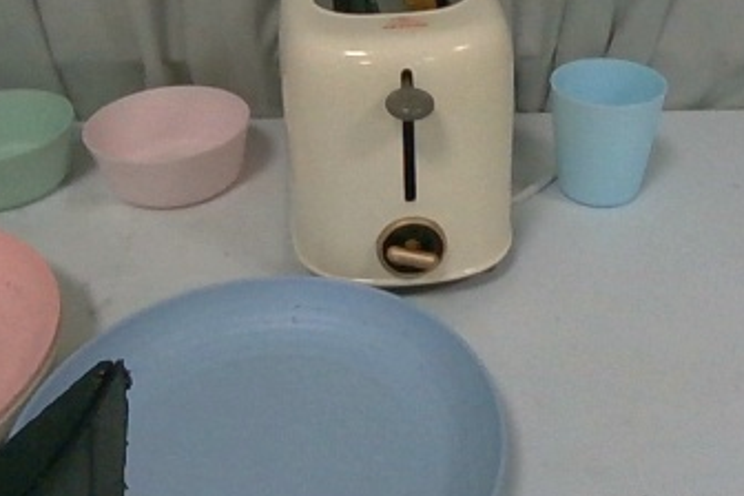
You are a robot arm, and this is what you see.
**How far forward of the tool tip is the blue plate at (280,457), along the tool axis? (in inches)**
8.6 inches

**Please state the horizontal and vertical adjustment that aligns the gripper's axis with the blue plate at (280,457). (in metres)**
left: 0.058 metres, down: 0.259 metres

